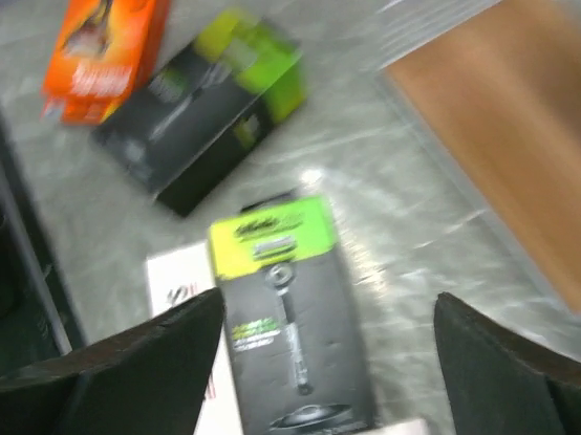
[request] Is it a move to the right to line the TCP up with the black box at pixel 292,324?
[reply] No
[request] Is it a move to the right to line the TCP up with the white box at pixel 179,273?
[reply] No
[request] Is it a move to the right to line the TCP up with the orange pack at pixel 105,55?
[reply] No
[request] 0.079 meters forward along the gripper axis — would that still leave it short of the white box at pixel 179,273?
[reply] Yes
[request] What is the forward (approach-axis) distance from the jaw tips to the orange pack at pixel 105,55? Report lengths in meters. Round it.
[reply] 0.35 meters
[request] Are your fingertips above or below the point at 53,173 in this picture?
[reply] Below
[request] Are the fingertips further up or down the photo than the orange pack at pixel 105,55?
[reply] Down
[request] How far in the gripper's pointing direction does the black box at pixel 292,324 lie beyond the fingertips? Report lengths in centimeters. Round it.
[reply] 7 centimeters
